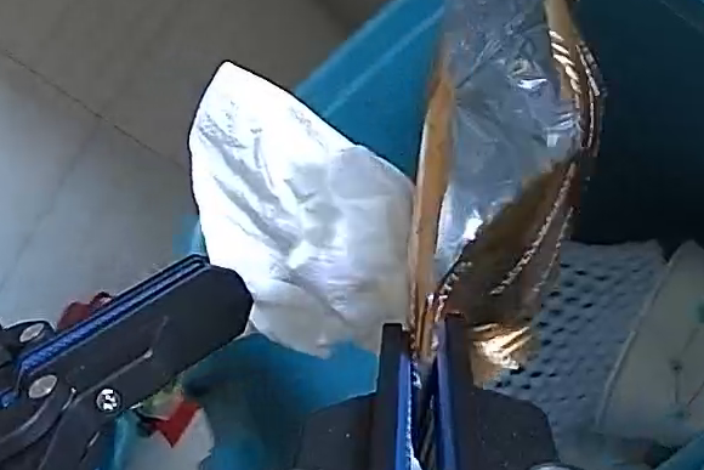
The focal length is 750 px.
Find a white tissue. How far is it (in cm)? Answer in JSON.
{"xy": [300, 211], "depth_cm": 16.2}
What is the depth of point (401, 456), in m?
0.090
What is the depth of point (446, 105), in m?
0.139
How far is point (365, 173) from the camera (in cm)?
16.2
